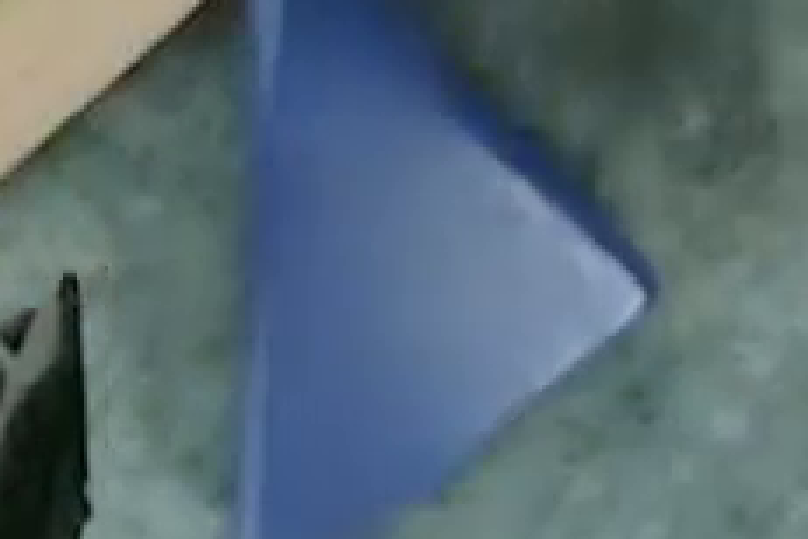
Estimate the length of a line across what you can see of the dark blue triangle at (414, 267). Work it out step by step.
Actual span: about 3.2 cm
Endpoints: (246, 263), (652, 273)
Span in pixels = sqrt((652 - 246)^2 + (273 - 263)^2) = 406 px
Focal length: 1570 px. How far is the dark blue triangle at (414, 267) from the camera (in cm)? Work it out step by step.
Distance = focal length * actual span / span in pixels = 1570 * 3.2 / 406 = 12.4 cm
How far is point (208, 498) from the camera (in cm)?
14.3
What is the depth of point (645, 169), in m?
0.130
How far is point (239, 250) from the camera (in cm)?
13.4
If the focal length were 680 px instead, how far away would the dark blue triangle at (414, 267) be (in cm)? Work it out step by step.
Distance = focal length * actual span / span in pixels = 680 * 3.2 / 406 = 5.4 cm
